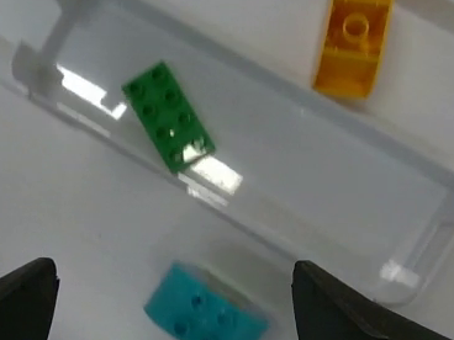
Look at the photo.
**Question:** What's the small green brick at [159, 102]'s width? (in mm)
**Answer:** 31

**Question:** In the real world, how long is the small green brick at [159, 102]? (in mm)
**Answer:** 64

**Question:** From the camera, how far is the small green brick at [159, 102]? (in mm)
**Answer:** 299

